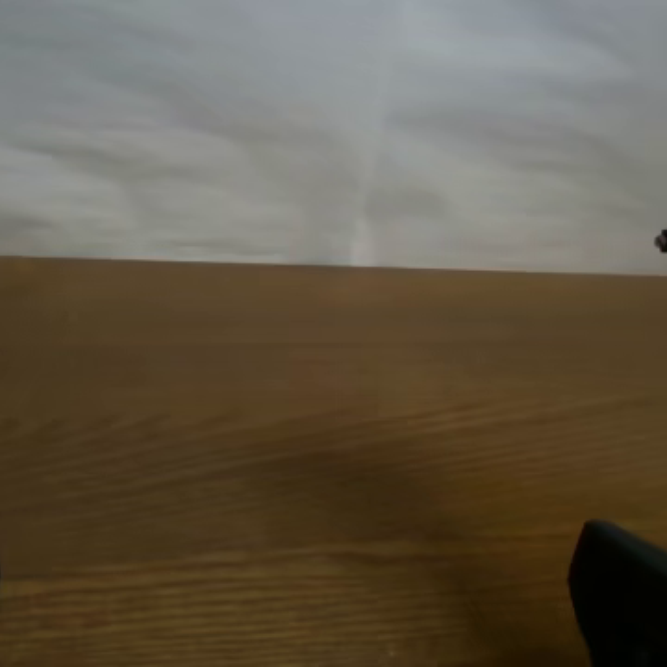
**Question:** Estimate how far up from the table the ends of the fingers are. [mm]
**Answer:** 178 millimeters

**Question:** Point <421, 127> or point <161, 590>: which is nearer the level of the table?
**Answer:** point <161, 590>

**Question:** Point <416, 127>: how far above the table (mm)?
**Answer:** 159 millimeters

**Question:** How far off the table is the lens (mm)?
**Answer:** 256 millimeters

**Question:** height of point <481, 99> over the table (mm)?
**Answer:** 193 millimeters

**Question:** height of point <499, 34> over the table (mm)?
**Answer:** 254 millimeters

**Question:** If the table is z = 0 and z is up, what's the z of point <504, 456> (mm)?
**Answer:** 0 millimeters

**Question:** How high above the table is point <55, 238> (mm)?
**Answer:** 20 millimeters

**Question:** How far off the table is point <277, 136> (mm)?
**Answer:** 137 millimeters

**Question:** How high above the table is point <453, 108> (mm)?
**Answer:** 181 millimeters

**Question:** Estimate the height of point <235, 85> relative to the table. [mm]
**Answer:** 181 millimeters

